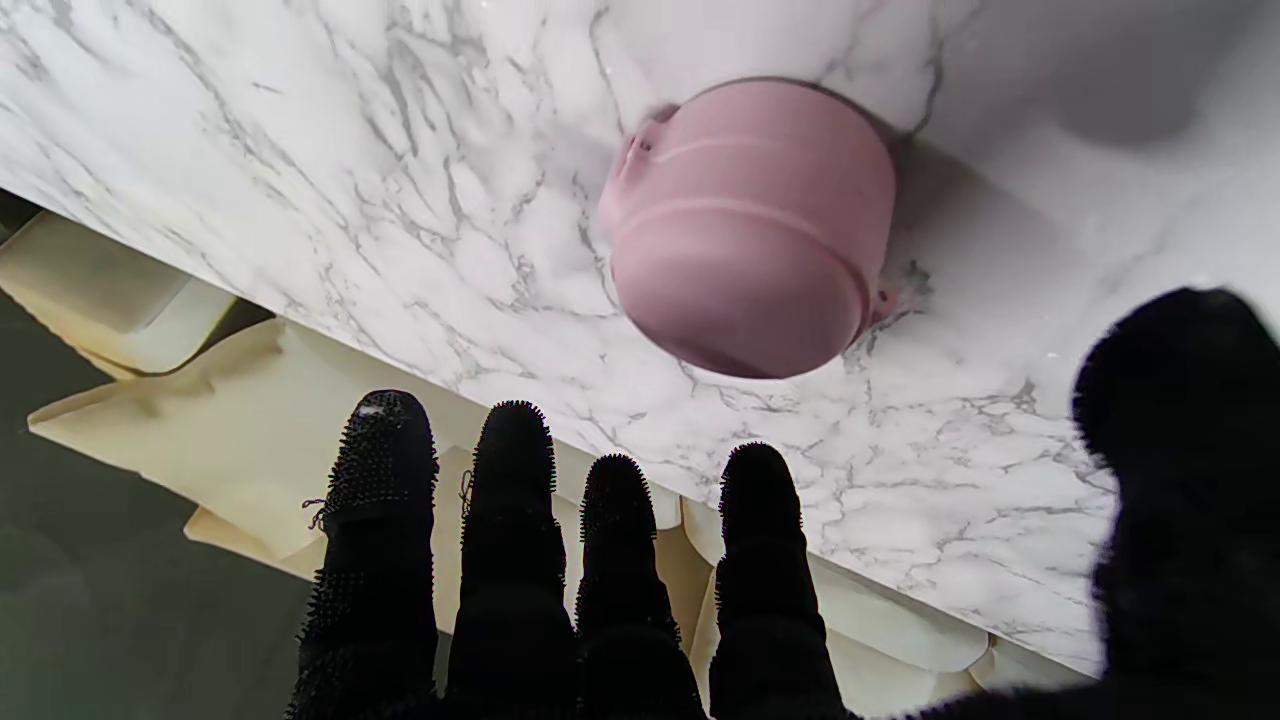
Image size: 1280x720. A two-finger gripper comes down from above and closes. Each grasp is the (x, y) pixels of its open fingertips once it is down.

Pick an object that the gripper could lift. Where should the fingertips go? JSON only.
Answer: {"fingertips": [[575, 166], [927, 264]]}

